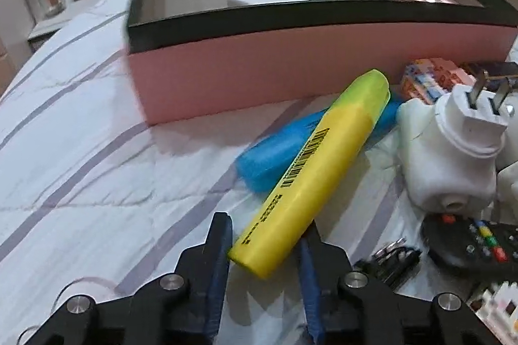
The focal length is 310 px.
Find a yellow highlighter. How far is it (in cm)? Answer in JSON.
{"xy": [341, 131], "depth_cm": 11.7}
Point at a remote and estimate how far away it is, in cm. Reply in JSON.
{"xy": [471, 248], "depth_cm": 9.4}
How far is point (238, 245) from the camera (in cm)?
9.9
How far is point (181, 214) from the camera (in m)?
0.127
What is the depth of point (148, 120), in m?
0.158
